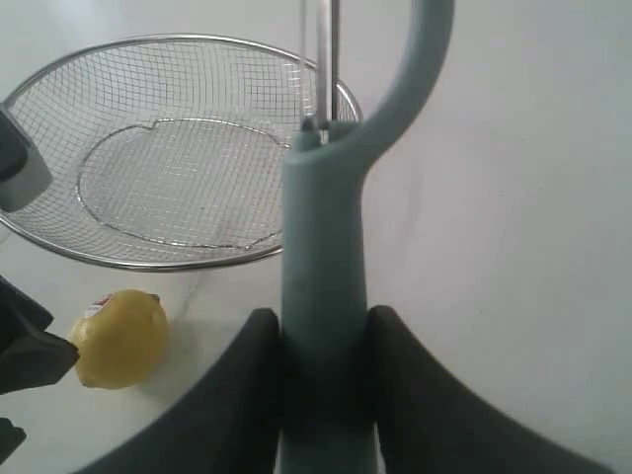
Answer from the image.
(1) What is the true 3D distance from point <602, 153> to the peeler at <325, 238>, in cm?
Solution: About 37.0 cm apart.
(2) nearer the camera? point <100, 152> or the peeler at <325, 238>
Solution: I'd say the peeler at <325, 238>.
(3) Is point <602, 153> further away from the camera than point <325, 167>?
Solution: Yes
